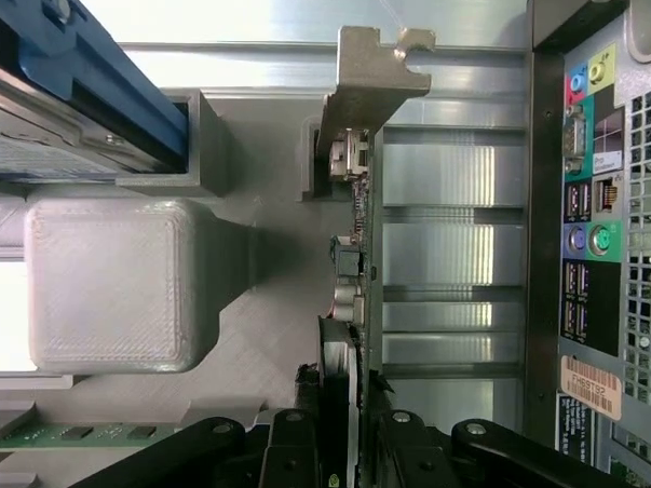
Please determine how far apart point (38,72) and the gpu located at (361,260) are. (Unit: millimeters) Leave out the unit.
98
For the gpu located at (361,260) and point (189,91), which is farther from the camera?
point (189,91)
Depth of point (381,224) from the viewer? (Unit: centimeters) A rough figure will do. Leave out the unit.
21
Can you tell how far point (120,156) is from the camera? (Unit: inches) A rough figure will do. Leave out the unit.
5
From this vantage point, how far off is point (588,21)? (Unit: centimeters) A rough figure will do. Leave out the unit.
17
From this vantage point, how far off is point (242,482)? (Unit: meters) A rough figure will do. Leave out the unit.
0.09
